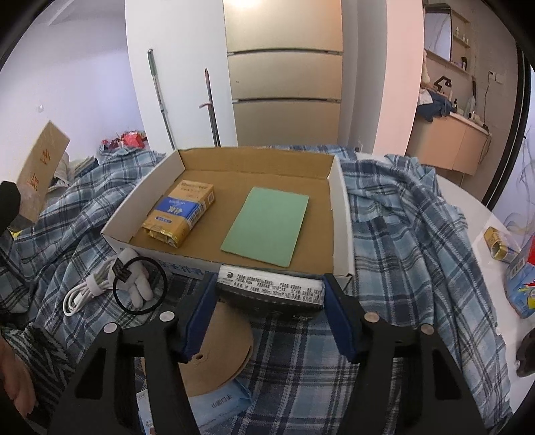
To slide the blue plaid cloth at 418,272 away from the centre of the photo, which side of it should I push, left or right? Left
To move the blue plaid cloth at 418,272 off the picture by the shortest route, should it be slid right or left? Right
